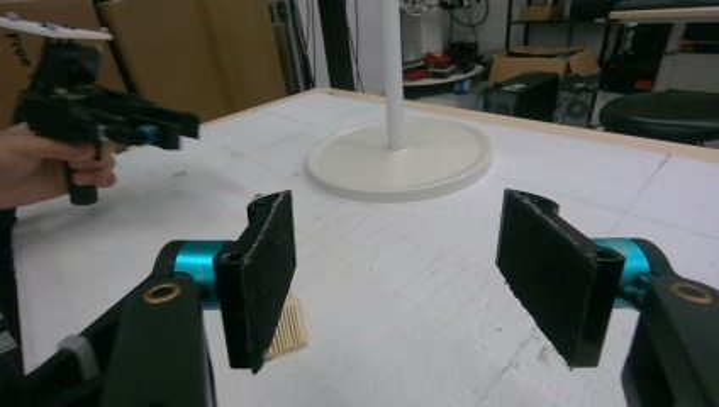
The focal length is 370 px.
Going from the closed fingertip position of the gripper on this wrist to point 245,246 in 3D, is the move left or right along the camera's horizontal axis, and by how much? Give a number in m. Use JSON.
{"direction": "left", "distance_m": 0.032}

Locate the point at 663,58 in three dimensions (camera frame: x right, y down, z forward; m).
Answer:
(1.283, -0.609, 1.545)

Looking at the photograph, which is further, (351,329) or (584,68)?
(584,68)

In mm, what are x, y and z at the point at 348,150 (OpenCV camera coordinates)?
(-14, -62, 434)

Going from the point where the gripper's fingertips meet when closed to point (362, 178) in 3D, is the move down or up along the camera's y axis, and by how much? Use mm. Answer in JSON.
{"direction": "up", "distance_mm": 30}

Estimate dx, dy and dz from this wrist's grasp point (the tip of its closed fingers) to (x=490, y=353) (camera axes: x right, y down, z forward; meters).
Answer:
(0.061, 0.074, 0.083)

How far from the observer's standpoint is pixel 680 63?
59.95 inches

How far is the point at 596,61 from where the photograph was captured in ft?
8.224

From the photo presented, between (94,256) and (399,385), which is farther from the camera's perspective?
(94,256)

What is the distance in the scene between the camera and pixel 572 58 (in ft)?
7.477

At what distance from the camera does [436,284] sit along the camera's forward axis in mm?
244

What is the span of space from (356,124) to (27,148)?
370mm

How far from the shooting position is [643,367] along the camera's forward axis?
0.061 m

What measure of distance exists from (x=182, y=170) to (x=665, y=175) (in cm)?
52.4

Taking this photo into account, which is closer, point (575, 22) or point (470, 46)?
point (575, 22)

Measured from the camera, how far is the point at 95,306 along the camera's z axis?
264 mm

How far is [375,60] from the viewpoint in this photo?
2542mm

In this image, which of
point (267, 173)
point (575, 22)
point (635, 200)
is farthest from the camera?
point (575, 22)

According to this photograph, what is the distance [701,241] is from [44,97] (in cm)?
51.3

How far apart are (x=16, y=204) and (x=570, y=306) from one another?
1.510 ft

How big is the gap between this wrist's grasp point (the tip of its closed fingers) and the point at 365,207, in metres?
0.225

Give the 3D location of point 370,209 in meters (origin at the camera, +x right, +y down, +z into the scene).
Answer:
(0.009, 0.006, 0.335)

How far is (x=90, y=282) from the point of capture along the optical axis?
11.39 inches

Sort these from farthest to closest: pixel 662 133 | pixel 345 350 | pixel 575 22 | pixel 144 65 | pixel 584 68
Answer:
pixel 575 22 → pixel 584 68 → pixel 144 65 → pixel 662 133 → pixel 345 350

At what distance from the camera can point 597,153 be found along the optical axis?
0.379 metres

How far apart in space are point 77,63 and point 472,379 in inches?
16.03

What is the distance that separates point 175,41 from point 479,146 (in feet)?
5.857
